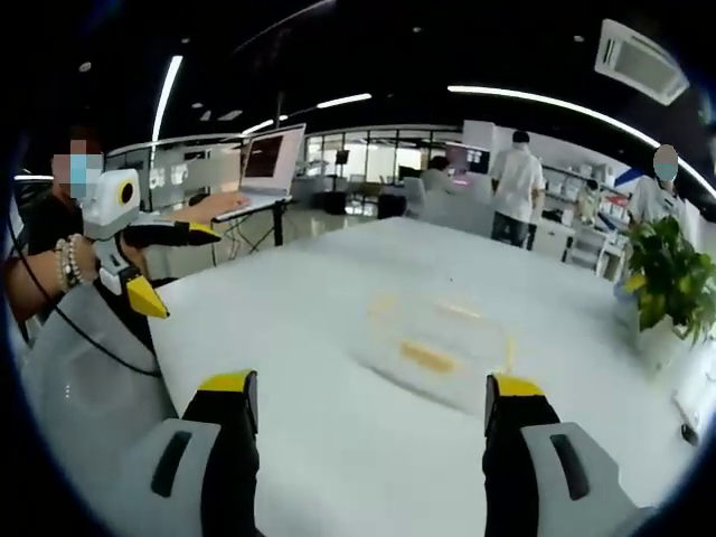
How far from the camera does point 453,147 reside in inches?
118.49

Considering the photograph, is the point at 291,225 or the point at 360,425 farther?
the point at 291,225

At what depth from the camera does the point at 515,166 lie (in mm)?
1965

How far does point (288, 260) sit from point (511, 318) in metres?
0.56

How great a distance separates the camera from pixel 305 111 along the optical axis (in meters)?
4.63

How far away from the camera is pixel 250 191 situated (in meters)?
0.78

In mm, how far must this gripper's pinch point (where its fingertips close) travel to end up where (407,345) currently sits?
127

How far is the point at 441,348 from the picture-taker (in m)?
0.33

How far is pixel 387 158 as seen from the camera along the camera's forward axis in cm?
473.4

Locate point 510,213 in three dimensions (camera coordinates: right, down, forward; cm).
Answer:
(148.4, -62.2, 208.4)

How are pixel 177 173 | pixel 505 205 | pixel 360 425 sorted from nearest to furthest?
pixel 360 425 → pixel 505 205 → pixel 177 173

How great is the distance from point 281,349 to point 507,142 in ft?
17.98

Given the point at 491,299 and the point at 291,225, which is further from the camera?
the point at 291,225

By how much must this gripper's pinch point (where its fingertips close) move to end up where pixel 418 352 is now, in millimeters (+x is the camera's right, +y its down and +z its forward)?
(44, 31, 114)

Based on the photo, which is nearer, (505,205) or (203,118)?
(505,205)

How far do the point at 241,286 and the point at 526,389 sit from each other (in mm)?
514

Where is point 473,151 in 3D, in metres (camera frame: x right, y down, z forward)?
(1.576, -1.805, 2.934)

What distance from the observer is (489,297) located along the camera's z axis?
488 millimetres

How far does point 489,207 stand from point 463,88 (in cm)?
353.9

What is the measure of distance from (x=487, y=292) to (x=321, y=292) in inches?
14.78

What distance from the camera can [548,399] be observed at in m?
0.22

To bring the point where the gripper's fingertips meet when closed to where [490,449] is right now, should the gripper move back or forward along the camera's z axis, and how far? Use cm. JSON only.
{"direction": "back", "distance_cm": 6.5}

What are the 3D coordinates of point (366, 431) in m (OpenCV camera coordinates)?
(-0.001, 0.164, 0.206)

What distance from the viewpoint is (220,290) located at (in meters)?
0.44

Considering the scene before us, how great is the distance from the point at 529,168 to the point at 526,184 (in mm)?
181

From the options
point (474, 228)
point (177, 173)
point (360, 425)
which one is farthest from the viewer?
point (177, 173)

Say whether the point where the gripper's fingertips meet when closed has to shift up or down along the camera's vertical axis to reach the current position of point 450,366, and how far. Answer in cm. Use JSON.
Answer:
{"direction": "down", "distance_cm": 4.0}
